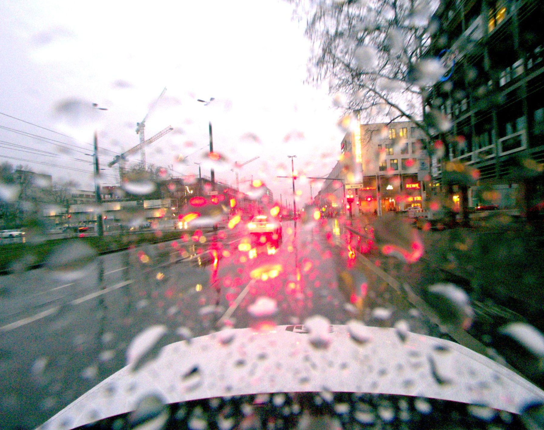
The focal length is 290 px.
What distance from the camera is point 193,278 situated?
33.2 metres

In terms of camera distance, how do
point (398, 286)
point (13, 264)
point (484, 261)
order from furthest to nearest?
point (13, 264), point (484, 261), point (398, 286)

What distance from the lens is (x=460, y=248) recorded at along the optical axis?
9.66 meters

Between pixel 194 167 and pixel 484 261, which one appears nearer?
pixel 484 261

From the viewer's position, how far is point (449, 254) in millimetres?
8658

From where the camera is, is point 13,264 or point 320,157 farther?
point 320,157

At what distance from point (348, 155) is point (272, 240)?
17.8 m

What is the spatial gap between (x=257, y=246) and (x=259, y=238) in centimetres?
51

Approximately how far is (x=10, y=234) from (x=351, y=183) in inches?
2331

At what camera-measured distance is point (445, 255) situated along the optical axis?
27.7ft

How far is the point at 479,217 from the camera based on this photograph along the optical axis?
23.2 metres

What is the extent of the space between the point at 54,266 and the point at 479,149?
2484 centimetres

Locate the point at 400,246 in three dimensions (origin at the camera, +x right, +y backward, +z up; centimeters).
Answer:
(552, -1200, -132)

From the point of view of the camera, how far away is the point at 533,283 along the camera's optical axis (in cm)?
511

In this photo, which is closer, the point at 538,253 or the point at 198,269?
the point at 538,253

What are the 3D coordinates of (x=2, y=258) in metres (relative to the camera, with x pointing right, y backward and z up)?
(-11.69, -14.25, -1.89)

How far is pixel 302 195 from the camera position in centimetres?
3327

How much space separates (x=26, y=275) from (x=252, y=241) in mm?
10773

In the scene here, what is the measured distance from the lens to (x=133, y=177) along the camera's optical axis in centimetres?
1902

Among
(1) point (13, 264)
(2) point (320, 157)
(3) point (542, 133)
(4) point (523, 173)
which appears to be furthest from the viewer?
(2) point (320, 157)

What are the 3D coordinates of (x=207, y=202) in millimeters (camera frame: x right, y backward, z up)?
(-7104, -33770, 1321)

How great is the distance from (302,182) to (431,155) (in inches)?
542

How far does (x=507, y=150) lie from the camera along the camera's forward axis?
16.7 m
